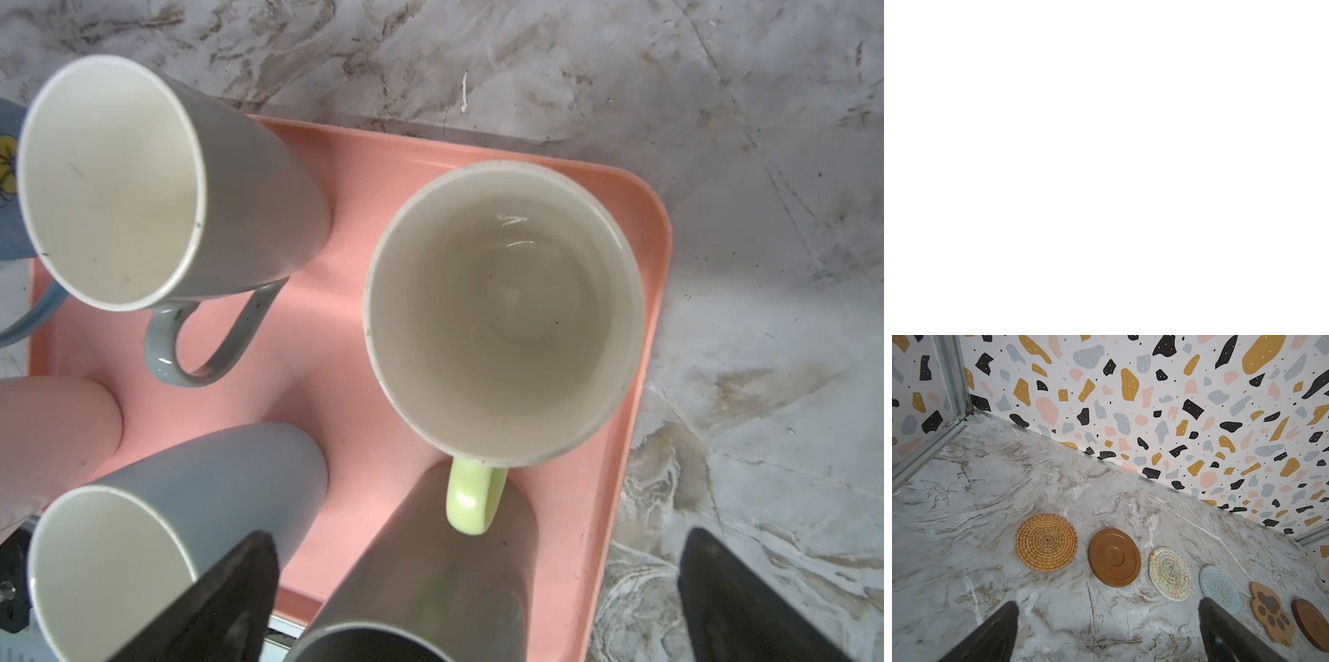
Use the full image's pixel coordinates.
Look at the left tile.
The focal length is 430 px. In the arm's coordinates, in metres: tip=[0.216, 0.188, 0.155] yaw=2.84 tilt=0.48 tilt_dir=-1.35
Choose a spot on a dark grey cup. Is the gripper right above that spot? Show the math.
Dark grey cup: at (426, 605)
Spot straight below the gripper: (509, 468)
Error right in the picture ≈ -0.024 m
Error up in the picture ≈ -0.037 m
Picture right, in the arm's axes = (cos(yaw), sin(yaw)) = (cos(2.84), sin(2.84)) = (-0.955, 0.297)
Picture up, in the arm's axes = (-sin(yaw), cos(yaw)) = (-0.297, -0.955)
Move = error right × picture right + error up × picture up = -0.024 × (-0.955, 0.297) + (-0.037) × (-0.297, -0.955) = (0.034, 0.028) m
Target = tip + move = (0.216, 0.188) + (0.034, 0.028) = (0.250, 0.216) m
Distance to move = √(0.034² + 0.028²) = 0.044 m
Lined up (within 0.02 m)? 0.044 ≥ 0.02, so no
